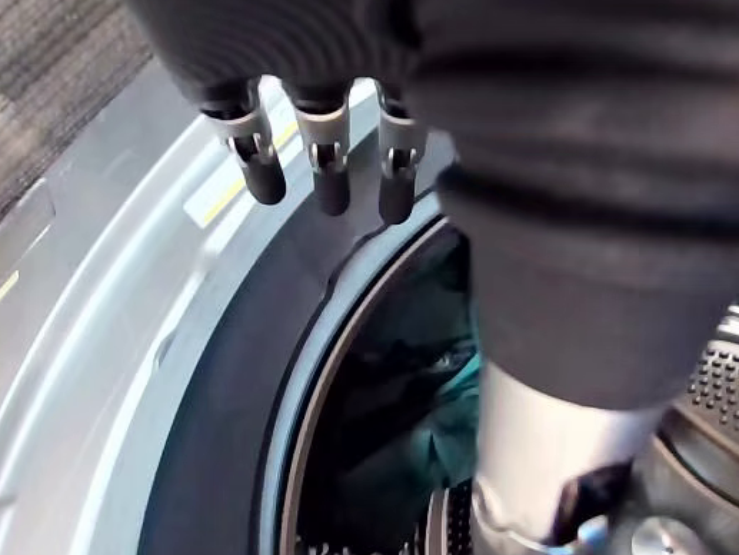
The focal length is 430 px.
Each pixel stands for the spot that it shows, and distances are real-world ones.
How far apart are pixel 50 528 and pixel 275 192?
0.450 feet

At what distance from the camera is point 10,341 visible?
0.179 metres

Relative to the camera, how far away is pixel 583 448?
0.070 m

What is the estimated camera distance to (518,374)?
0.216 feet

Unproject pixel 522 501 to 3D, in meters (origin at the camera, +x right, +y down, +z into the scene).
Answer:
(0.029, 0.042, 0.081)

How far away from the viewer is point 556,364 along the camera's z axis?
61 mm

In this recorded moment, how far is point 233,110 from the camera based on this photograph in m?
0.114

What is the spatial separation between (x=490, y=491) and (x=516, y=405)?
2.6 centimetres

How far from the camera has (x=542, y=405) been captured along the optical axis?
6.7 cm

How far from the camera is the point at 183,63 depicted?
6.8 cm

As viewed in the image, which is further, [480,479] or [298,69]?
[480,479]

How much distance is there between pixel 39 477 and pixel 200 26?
16.9 cm

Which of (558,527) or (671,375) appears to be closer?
(671,375)

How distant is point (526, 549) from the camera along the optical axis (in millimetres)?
87

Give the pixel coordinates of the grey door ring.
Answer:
(95, 401)

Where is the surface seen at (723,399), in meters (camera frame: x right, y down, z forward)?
(0.401, 0.138, 0.482)

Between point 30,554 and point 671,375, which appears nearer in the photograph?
point 671,375
